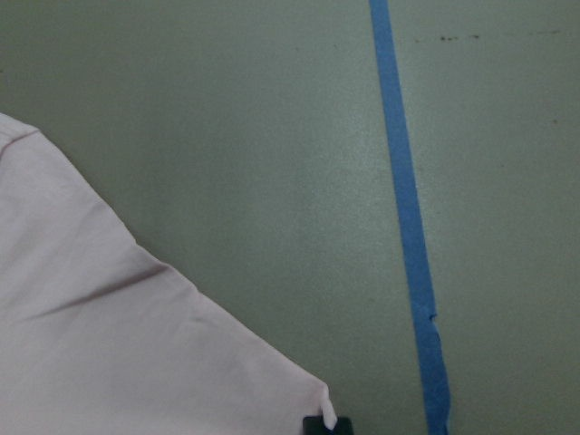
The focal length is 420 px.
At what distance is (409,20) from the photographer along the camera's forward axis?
0.233 metres

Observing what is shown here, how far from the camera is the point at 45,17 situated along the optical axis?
0.250m

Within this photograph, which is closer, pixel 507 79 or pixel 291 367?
pixel 291 367

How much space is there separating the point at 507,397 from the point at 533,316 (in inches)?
1.32

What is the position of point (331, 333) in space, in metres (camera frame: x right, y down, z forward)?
(0.016, 0.047, 0.167)

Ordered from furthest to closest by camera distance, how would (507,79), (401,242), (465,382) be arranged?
1. (507,79)
2. (401,242)
3. (465,382)

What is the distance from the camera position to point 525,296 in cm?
16.9

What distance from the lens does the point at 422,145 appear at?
200 millimetres

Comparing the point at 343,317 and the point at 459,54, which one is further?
the point at 459,54

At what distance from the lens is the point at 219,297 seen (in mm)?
176

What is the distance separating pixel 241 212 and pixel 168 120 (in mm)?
67

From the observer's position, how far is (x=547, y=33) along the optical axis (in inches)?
8.83

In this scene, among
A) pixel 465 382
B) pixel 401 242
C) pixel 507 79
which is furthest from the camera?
pixel 507 79

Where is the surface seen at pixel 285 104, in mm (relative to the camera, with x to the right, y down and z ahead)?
(-3, -57, 214)

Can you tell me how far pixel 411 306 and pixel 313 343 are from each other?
0.043 m

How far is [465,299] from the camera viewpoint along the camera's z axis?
17.0 cm

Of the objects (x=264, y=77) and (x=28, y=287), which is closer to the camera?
(x=28, y=287)

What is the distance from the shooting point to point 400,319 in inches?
6.61

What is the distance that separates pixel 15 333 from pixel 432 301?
0.567 feet

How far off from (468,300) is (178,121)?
0.159 meters

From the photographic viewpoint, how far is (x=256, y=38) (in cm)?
23.4

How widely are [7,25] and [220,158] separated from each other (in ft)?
0.547

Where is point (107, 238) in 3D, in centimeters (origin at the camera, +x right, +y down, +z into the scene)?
(-8.3, 1.0, 18.9)
